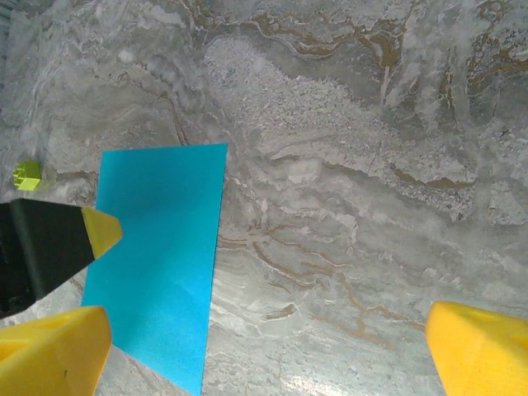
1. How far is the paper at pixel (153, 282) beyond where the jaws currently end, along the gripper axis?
16.0 centimetres.
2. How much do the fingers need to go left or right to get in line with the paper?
Left by 10.1 centimetres.
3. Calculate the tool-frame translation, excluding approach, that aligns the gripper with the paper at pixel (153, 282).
Left by 10.1 centimetres, down by 12.0 centimetres.
